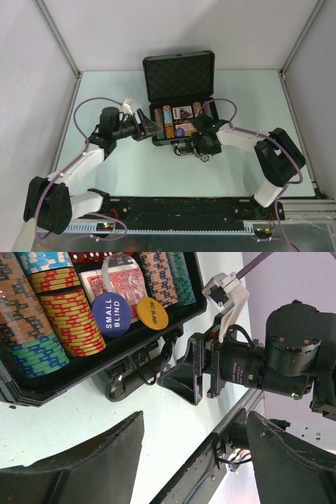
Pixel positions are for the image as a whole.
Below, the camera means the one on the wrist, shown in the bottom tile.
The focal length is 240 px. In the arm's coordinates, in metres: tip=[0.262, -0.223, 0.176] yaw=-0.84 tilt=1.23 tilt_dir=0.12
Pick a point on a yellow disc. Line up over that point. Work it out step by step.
Yellow disc: at (151, 314)
Spot straight below the gripper: (50, 407)
Error right in the image ≈ 0.104 m
Error up in the image ≈ 0.114 m
Image right, in the arm's axes = (cos(yaw), sin(yaw)) = (cos(-0.84), sin(-0.84)) = (0.667, -0.745)
Image up, in the arm's axes = (-sin(yaw), cos(yaw)) = (0.745, 0.667)
Move = error right * image right + error up * image up = 0.104 * (0.667, -0.745) + 0.114 * (0.745, 0.667) = (0.154, -0.001) m
Target = tip + move = (0.262, -0.223) + (0.154, -0.001) = (0.416, -0.224) m
Distance to move = sqrt(0.154^2 + (-0.001)^2) = 0.154 m
Lined up to begin with (within 0.02 m)? 0.154 >= 0.02, so no
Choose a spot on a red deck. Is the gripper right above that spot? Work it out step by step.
Red deck: at (93, 284)
Spot straight below the gripper: (50, 407)
Error right in the image ≈ 0.027 m
Error up in the image ≈ 0.128 m
Image right, in the arm's axes = (cos(yaw), sin(yaw)) = (cos(-0.84), sin(-0.84)) = (0.667, -0.745)
Image up, in the arm's axes = (-sin(yaw), cos(yaw)) = (0.745, 0.667)
Move = error right * image right + error up * image up = 0.027 * (0.667, -0.745) + 0.128 * (0.745, 0.667) = (0.113, 0.065) m
Target = tip + move = (0.262, -0.223) + (0.113, 0.065) = (0.375, -0.158) m
Distance to move = sqrt(0.113^2 + 0.065^2) = 0.130 m
Lined up (within 0.02 m)? 0.130 >= 0.02, so no
